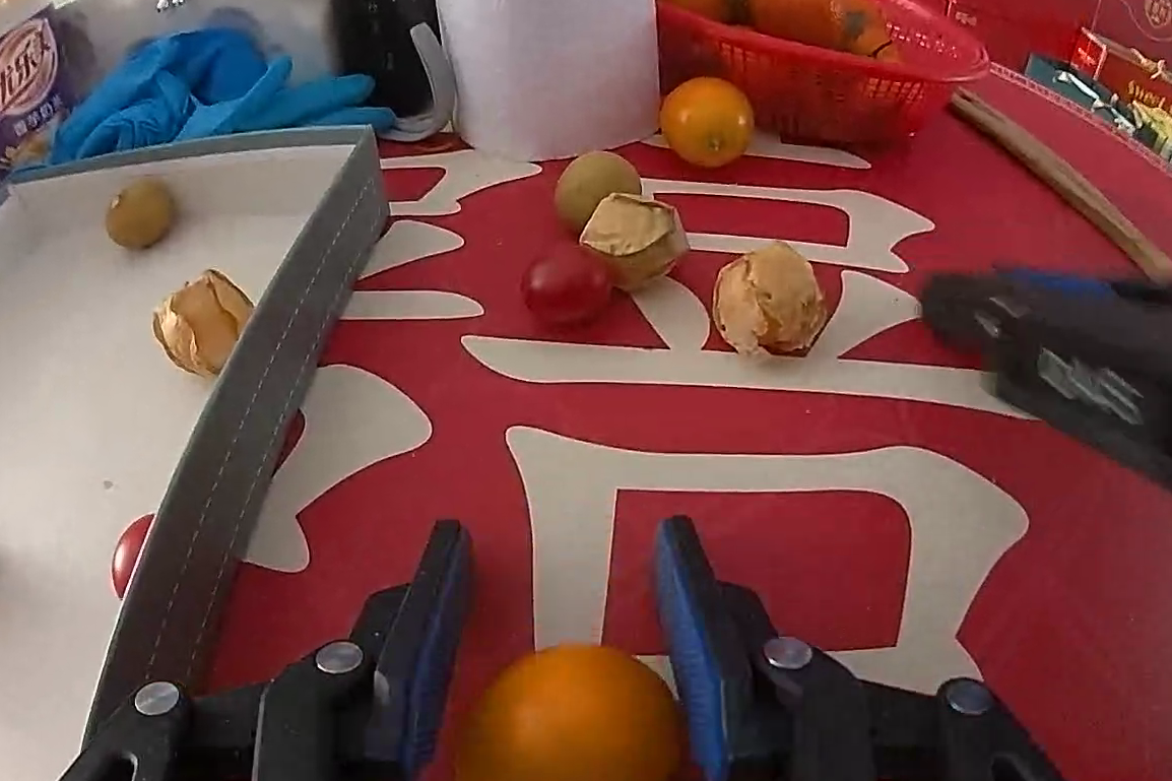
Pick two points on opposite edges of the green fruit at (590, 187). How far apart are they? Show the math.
Actual size ≈ 2.7 cm
Opposite edges: (556, 211), (629, 162)
Size in the image = sqrt((629 - 556)^2 + (211 - 162)^2) = 88 px
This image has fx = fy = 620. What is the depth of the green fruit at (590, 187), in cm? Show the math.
Distance = focal length * actual size / size in the image = 620 * 2.7 / 88 = 19.0 cm
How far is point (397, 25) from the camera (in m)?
0.22
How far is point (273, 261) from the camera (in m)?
0.19
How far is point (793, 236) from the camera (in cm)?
19.3
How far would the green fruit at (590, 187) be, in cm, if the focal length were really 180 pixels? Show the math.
Distance = focal length * actual size / size in the image = 180 * 2.7 / 88 = 5.5 cm
